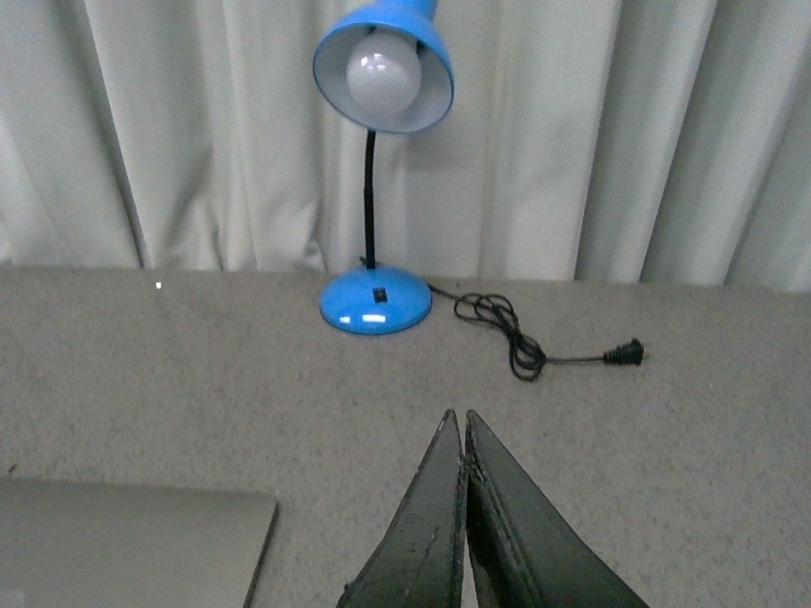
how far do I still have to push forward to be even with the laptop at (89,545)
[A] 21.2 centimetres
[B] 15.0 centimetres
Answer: [B]
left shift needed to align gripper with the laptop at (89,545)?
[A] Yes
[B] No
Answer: [A]
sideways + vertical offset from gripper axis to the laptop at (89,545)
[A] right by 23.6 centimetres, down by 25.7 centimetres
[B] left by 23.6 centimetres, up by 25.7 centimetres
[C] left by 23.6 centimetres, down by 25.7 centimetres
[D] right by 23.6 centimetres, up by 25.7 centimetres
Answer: [C]
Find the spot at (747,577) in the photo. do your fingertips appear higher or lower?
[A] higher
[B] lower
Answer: [A]
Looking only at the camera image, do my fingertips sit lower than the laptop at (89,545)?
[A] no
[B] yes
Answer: [A]
